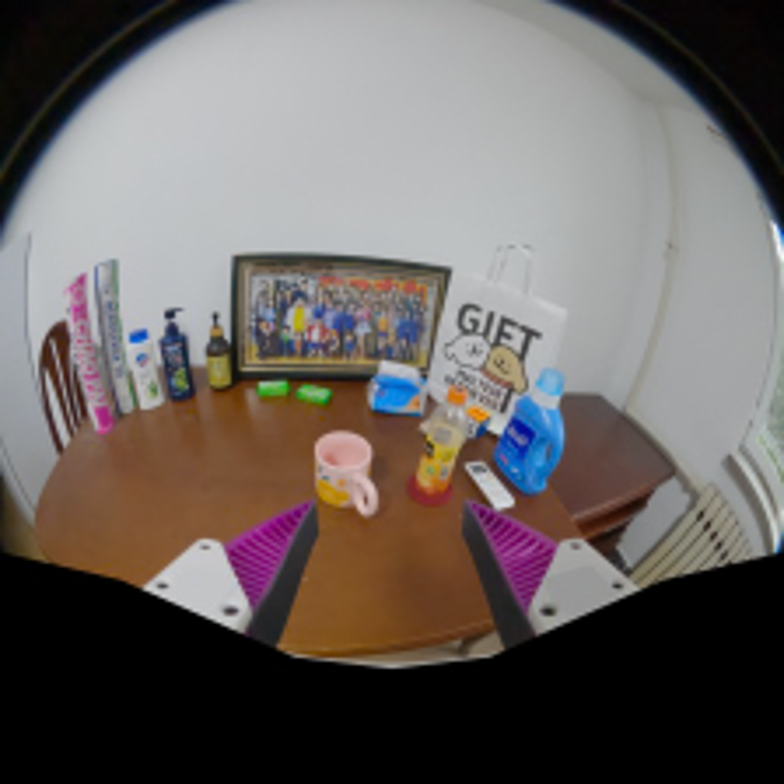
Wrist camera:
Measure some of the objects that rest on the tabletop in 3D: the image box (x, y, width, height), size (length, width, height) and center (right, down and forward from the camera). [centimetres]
pink mug: [315, 430, 63, 88], [13.4, 9.8, 9.4], [-8.0, 14.6, 49.9] cm

